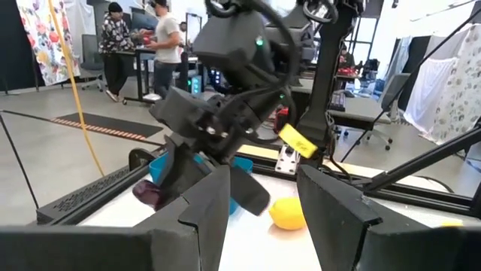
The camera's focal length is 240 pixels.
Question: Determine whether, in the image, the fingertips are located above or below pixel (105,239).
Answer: above

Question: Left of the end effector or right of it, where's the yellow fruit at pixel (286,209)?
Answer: right

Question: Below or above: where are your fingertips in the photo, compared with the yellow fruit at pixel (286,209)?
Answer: above

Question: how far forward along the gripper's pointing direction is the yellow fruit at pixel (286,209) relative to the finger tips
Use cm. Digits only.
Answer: 25.5

